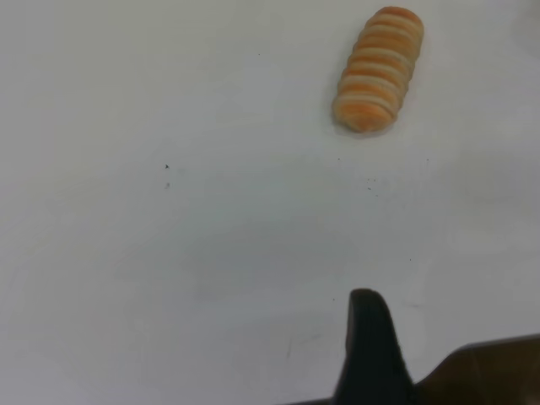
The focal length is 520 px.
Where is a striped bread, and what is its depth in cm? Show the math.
Pixel: (377, 73)
Opposite edges: (350, 58), (408, 80)
Span in the image = √((408 - 350)² + (80 - 58)²) = 62 px
Actual span ≈ 5.7 cm
Distance from the camera = focal length · actual span / span in the image = 520 · 5.7 / 62 = 47.8 cm
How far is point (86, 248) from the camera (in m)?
0.446
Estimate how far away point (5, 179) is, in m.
0.490
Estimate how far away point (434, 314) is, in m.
0.396
